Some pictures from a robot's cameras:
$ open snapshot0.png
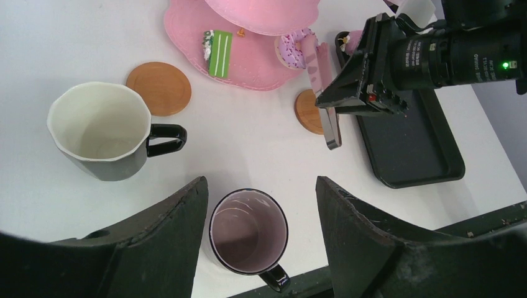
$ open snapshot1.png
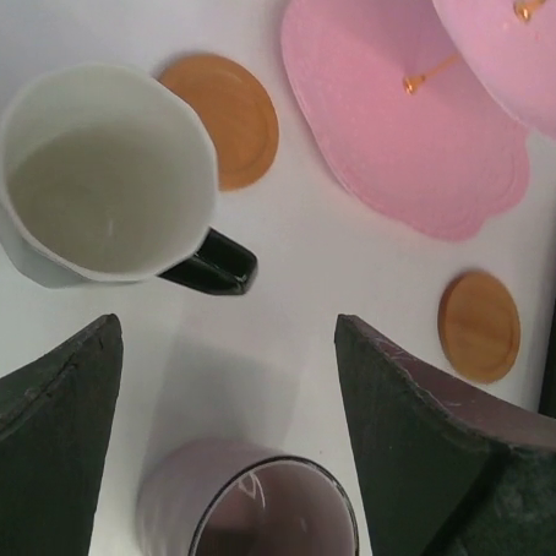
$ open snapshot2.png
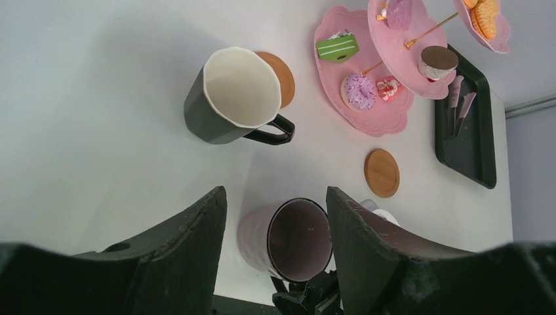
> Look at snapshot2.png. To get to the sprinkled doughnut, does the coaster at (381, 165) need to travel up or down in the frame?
up
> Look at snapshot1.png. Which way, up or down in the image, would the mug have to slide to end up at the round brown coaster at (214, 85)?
up
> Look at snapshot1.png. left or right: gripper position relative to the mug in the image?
left
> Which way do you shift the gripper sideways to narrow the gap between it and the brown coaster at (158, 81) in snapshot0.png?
left
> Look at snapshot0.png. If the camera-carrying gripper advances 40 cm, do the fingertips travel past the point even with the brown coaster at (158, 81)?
yes
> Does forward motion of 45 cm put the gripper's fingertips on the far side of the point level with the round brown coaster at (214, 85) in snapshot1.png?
yes
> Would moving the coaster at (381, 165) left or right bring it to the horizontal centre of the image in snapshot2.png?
left
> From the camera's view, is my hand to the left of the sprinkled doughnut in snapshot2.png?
yes
